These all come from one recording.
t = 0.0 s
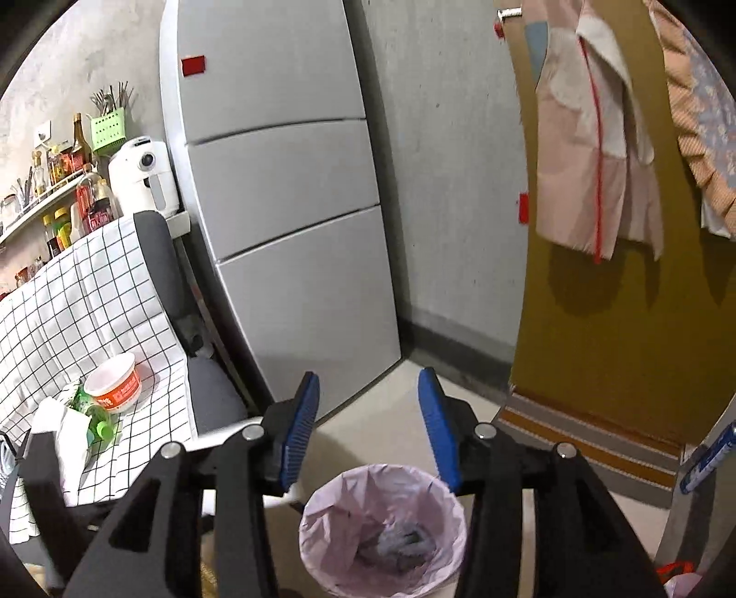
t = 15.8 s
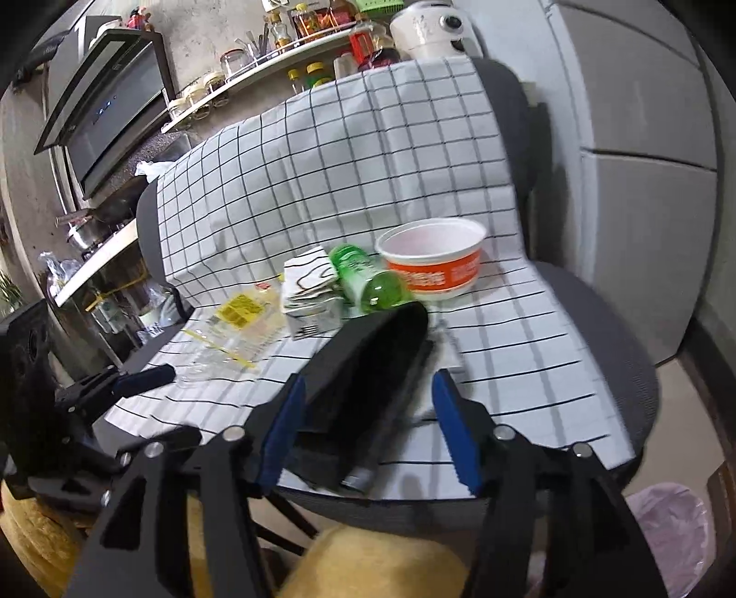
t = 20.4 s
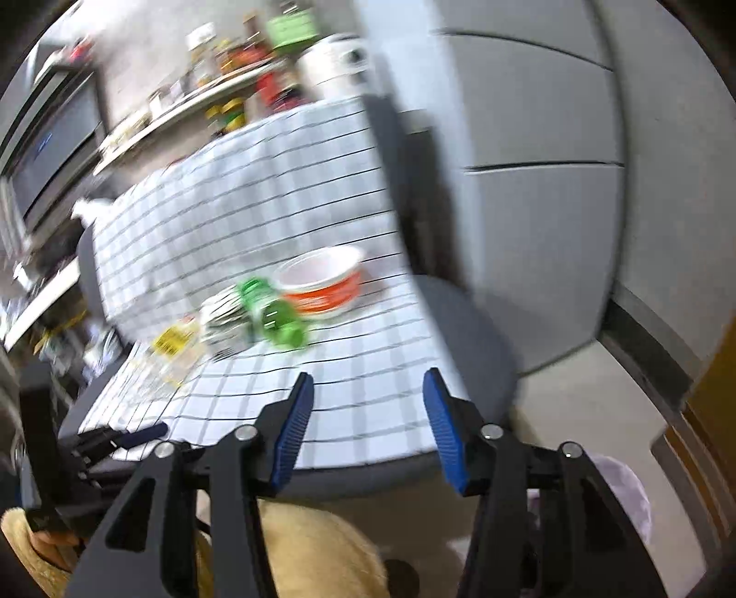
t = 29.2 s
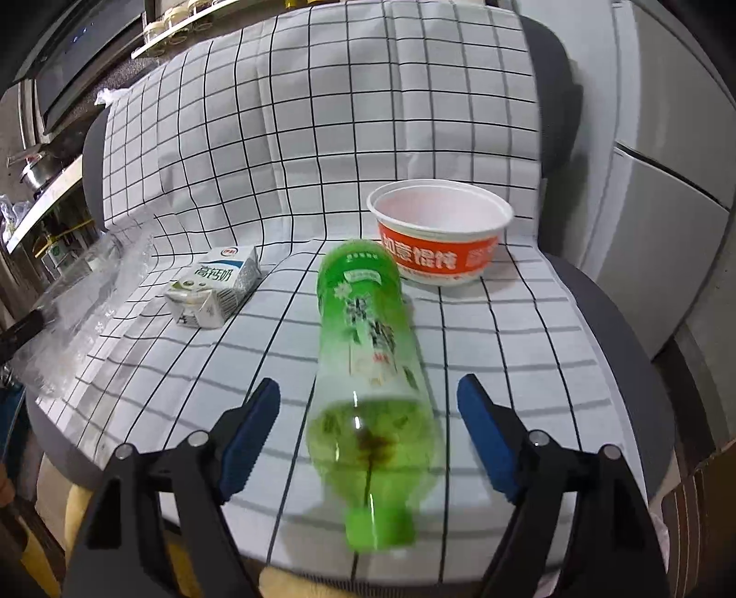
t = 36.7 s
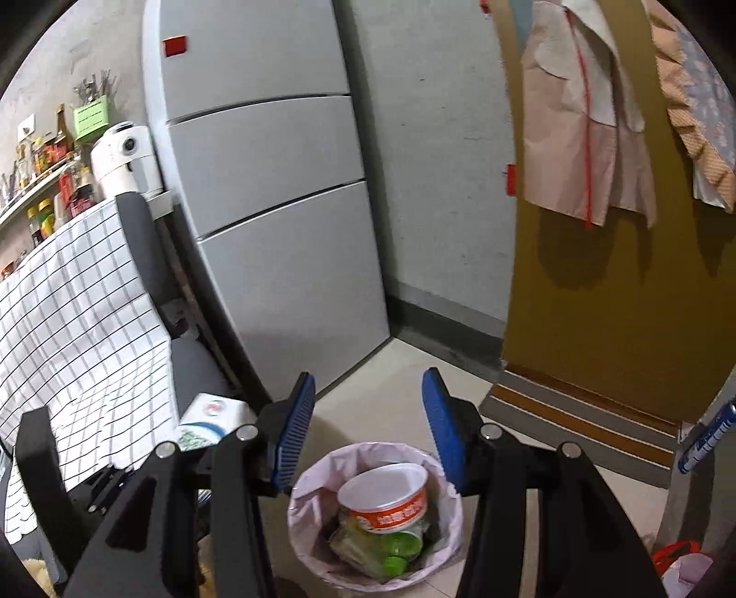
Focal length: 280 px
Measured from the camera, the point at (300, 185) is 24.1 inches away.
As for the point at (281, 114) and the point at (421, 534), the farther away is the point at (281, 114).
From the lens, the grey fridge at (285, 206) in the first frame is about 23.3 inches away.
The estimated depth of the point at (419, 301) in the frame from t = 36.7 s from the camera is 38.1 inches.
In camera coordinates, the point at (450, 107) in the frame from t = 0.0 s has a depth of 22.1 inches.
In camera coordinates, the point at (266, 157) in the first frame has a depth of 20.5 inches.
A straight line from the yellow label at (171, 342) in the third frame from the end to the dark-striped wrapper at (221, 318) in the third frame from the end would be 5.6 inches long.
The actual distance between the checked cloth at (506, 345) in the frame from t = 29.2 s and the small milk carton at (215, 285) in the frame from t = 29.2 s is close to 10.0 inches.
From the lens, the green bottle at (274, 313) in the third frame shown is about 14.5 inches away.
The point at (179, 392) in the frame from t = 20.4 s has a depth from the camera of 13.0 inches.
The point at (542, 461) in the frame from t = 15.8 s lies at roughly 2.5 inches from the camera.
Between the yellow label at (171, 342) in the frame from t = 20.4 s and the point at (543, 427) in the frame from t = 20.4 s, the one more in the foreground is the yellow label at (171, 342) in the frame from t = 20.4 s.
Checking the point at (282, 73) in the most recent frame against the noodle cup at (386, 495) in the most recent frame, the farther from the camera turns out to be the point at (282, 73) in the most recent frame.
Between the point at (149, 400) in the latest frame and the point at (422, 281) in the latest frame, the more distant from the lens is the point at (422, 281) in the latest frame.
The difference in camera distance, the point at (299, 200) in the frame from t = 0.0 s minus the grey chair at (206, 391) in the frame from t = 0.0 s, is 8.8 inches.
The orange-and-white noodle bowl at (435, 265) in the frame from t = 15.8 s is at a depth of 11.8 inches.
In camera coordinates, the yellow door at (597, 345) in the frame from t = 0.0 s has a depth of 19.7 inches.
